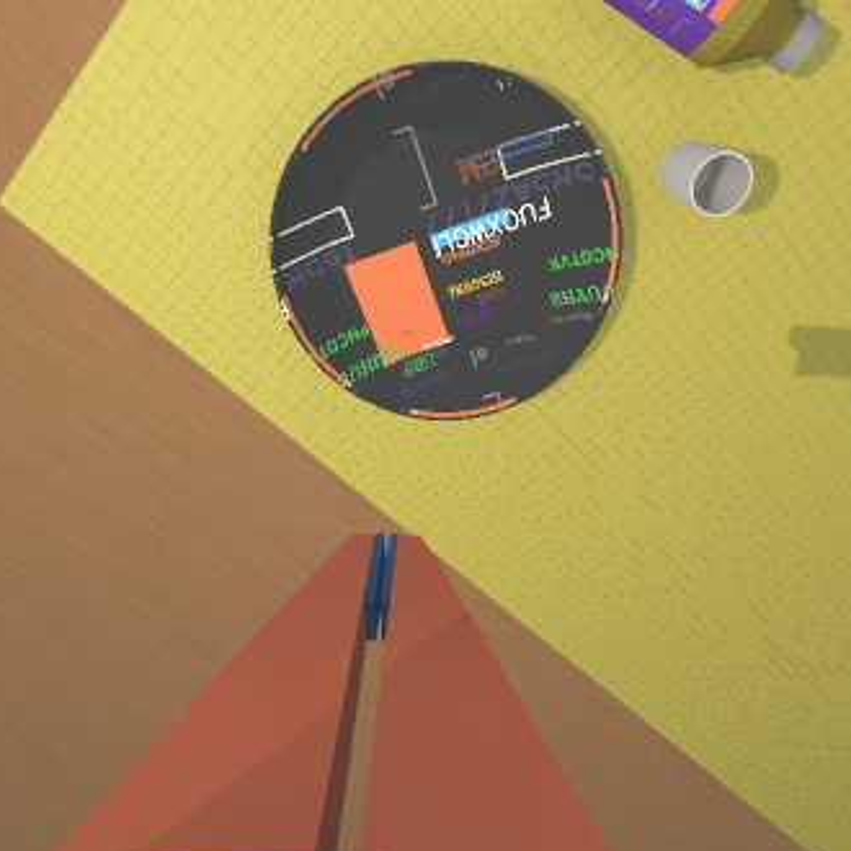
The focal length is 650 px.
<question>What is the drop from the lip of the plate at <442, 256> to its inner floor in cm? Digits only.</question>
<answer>2.5</answer>
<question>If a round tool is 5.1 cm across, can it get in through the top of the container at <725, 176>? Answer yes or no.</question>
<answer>No.</answer>
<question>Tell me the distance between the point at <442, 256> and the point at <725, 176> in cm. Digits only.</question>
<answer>19.1</answer>
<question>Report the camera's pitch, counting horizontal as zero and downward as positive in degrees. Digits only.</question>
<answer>62</answer>
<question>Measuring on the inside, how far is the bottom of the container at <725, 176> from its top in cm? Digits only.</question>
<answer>6.2</answer>
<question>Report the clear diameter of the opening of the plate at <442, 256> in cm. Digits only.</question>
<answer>23.3</answer>
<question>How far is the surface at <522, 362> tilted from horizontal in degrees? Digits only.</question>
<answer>31</answer>
